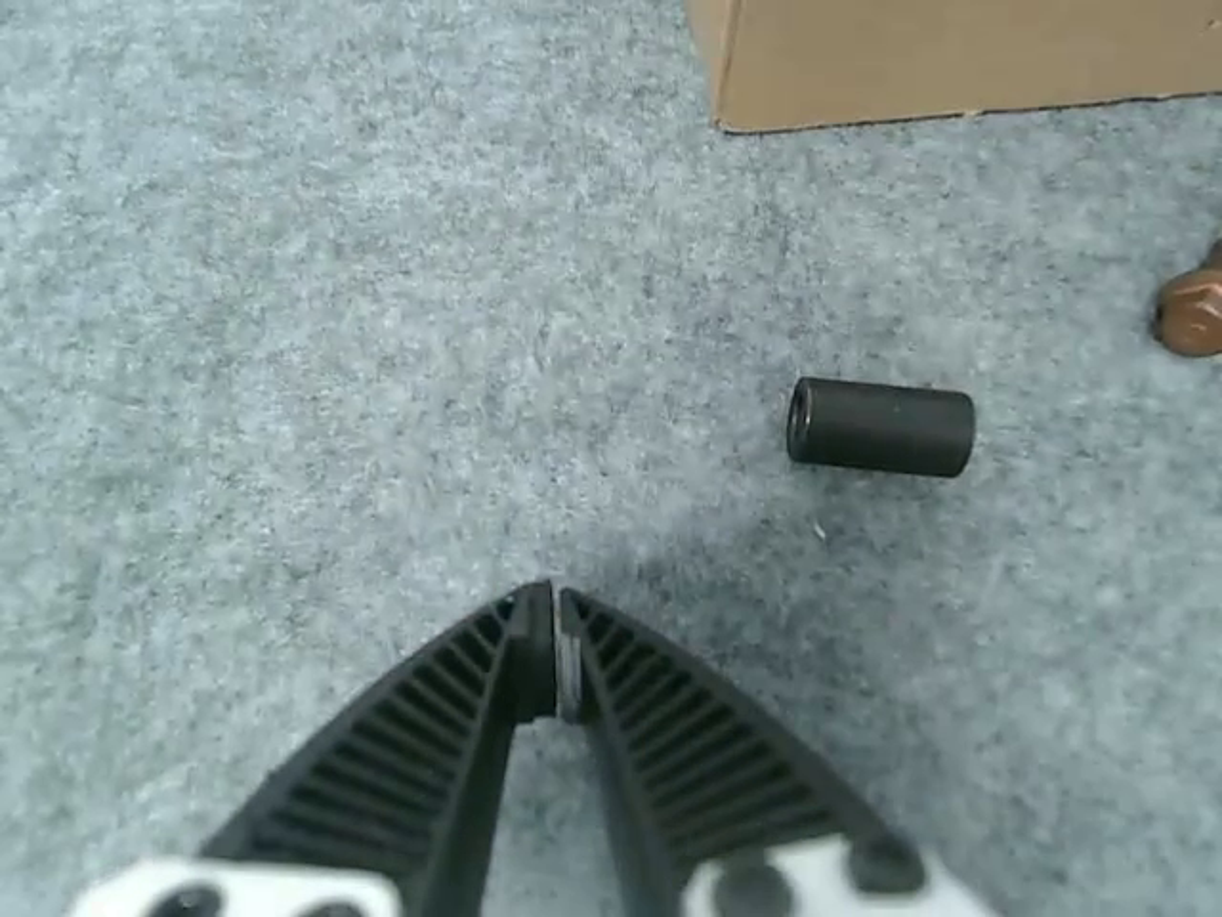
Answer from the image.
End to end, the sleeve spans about 36mm.
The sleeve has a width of 18mm.
